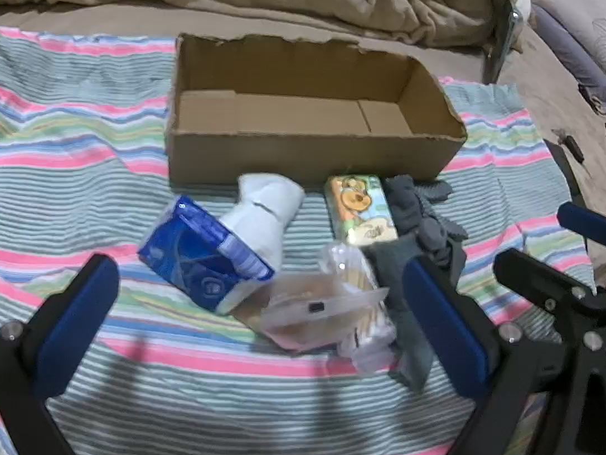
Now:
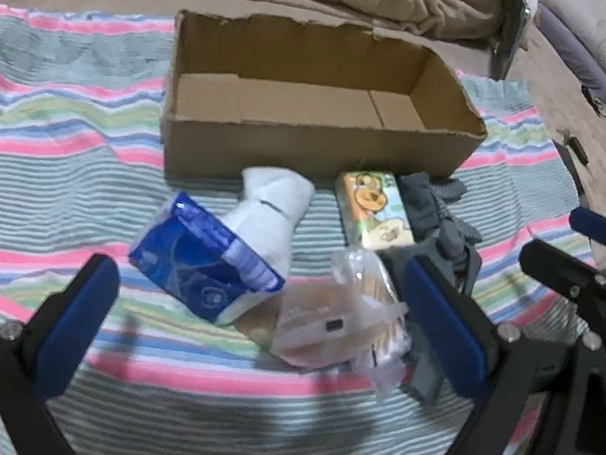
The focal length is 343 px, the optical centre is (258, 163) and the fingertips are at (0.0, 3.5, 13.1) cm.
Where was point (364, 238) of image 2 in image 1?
[350, 235]
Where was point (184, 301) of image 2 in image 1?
[187, 292]
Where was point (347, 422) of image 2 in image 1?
[337, 404]
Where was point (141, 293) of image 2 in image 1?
[149, 286]
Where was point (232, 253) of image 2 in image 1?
[227, 246]
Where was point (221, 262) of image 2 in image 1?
[218, 255]
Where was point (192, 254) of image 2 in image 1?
[192, 248]
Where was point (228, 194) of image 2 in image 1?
[226, 198]
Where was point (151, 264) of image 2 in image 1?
[157, 259]
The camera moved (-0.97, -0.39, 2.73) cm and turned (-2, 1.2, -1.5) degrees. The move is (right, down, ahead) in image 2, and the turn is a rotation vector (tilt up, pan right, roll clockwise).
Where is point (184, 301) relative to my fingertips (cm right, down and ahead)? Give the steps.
Same point in image 1: (187, 292)
Lens distortion: too large to triangulate
Estimated depth ≈ 18.0 cm
Right of the camera ≈ -4.1 cm
Down from the camera ≈ 7.8 cm
From the fingertips = (right, down, depth) - fingertips = (-4.1, 7.8, 18.0) - (0.0, 3.5, 13.1) = (-4.1, 4.3, 4.9) cm
Between the fingers? no
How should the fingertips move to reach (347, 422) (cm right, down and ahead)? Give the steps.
Same point in image 1: (337, 404)
Lens distortion: too large to triangulate
Estimated depth ≈ 15.3 cm
Right of the camera ≈ 5.2 cm
Down from the camera ≈ 15.1 cm
From the fingertips = (right, down, depth) - fingertips = (5.2, 15.1, 15.3) - (0.0, 3.5, 13.1) = (5.2, 11.6, 2.2) cm
Between the fingers? no
